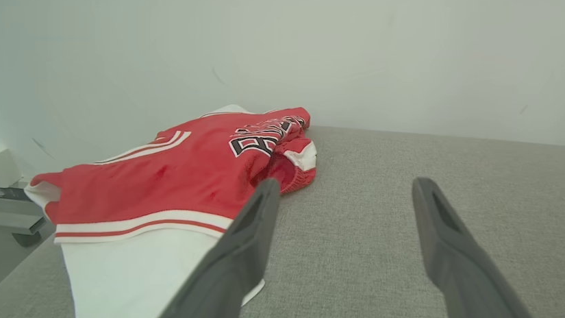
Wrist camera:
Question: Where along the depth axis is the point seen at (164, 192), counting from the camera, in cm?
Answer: Depth: 32.8 centimetres.

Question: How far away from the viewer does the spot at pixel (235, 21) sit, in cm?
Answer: The spot at pixel (235, 21) sits about 63.1 centimetres away.

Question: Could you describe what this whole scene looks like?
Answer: A crumpled red and white piece of clothing with striped trim and partly visible lettering lies on a grey, fabric-like surface. A plain pale wall rises behind it. Two dark gripper fingers reach in from the bottom of the view.

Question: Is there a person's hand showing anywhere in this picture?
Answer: No, there is no person's hand in view.

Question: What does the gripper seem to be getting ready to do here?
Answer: It may be about to pick up or fold the clothing, though it isn't holding anything yet.

